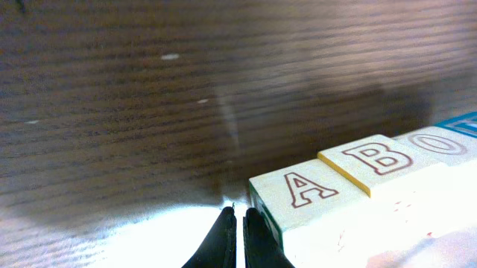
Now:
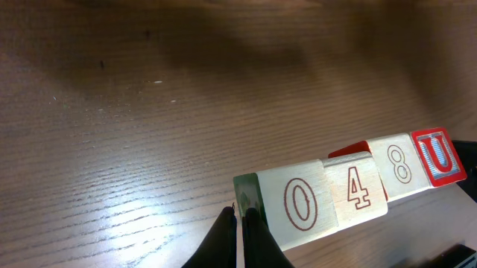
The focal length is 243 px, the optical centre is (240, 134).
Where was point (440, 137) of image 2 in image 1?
moved
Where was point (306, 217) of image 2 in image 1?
moved
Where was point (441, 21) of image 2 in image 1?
out of view
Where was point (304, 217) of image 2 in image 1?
moved
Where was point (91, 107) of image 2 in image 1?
[9, 116]
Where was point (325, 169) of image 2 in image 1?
moved
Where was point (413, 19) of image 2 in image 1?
out of view
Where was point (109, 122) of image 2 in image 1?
[60, 148]
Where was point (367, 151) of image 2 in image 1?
moved
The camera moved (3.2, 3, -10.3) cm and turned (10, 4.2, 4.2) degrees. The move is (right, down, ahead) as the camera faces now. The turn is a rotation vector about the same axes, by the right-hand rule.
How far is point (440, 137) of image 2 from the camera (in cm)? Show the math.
In image 1: it moved, so can't triangulate
Depth ≈ 13.2 cm
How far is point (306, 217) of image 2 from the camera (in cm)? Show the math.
In image 1: it moved, so can't triangulate
Depth ≈ 9.2 cm
